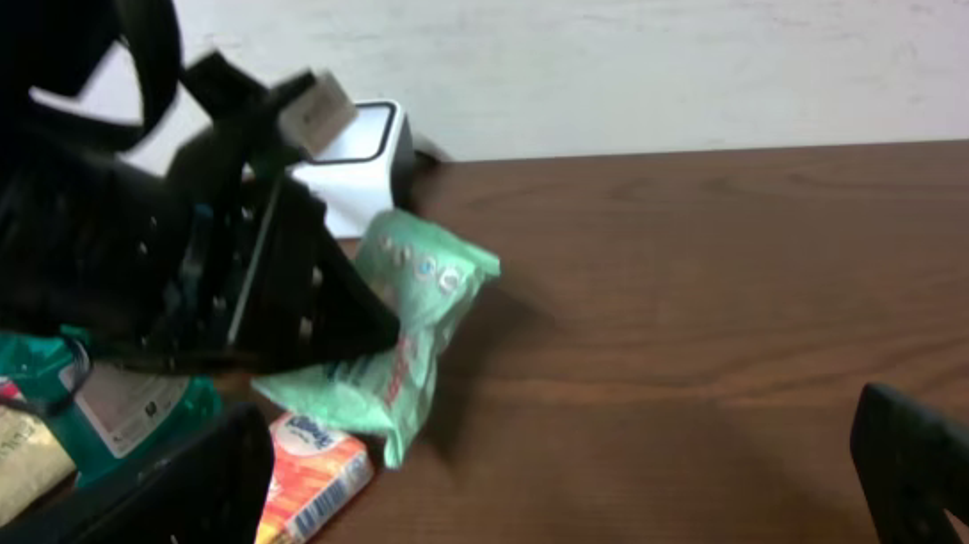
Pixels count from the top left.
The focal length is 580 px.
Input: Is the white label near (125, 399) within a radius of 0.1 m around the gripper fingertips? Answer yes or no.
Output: no
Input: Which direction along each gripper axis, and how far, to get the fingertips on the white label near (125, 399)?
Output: left 0.196 m, down 0.107 m, forward 0.135 m
